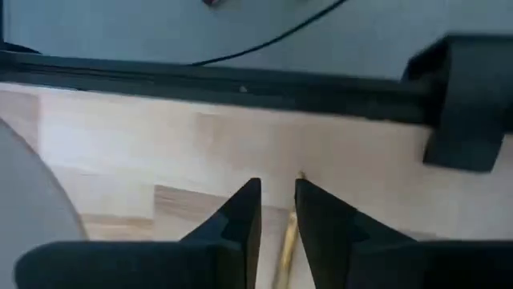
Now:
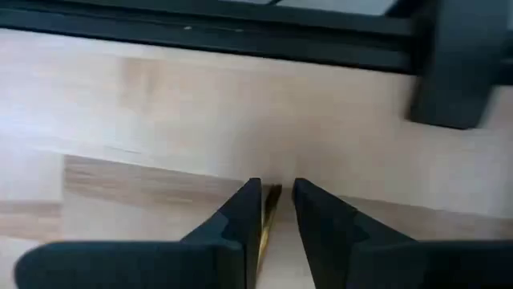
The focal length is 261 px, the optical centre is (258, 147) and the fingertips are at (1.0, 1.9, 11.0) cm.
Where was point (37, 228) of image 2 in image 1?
[135, 236]
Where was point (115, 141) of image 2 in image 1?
[191, 176]
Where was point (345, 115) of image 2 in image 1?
[371, 159]
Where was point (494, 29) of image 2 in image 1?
[496, 88]
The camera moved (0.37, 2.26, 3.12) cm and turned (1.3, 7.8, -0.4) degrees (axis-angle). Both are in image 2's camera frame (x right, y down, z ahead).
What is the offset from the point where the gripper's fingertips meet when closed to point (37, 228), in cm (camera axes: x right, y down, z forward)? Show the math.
Same point in image 1: (135, 236)
Lens distortion: small
Without the rotation = (135, 236) rotated by (-1.3, -7.8, 0.4) degrees = (86, 249)
Shift in x = 86 − 37 = 49 px
Pixels from centre = 86 − 258 = -172 px
Depth = (focal length × move right − pixels from centre × move ahead) / shift = (261 × 0.37 − (-172) × 3.12) / 49 = (96.57 − (-536.64)) / 49 = 633.21 / 49 = 12.9 cm
Right of the camera ≈ -11.1 cm
Down from the camera ≈ 4.1 cm
From the fingertips = (right, down, depth) − fingertips = (-11.1, 4.1, 12.9) − (1.0, 1.9, 11.0) = (-12.1, 2.2, 1.9) cm
Between the fingers? no
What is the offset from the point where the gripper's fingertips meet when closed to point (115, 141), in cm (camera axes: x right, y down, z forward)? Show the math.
Same point in image 1: (191, 176)
Lens distortion: small
Without the rotation = (191, 176) rotated by (-1.3, -7.8, 0.4) degrees = (151, 183)
Shift in y = 183 − 141 = 42 px
Pixels from centre = 183 − 147 = 36 px
Depth = (focal length × move down − pixels from centre × move ahead) / shift = (261 × 2.26 − 36 × 3.12) / 42 = (589.86 − 112.32) / 42 = 477.54 / 42 = 11.4 cm
Right of the camera = (x − centre x) × depth / focal length = (115 − 258) × 11.4 / 261 = -6.2 cm
Down from the camera = (y − centre y) × depth / focal length = (141 − 147) × 11.4 / 261 = -0.3 cm
From the fingertips = (right, down, depth) − fingertips = (-6.2, -0.3, 11.4) − (1.0, 1.9, 11.0) = (-7.2, -2.2, 0.4) cm
Between the fingers? no
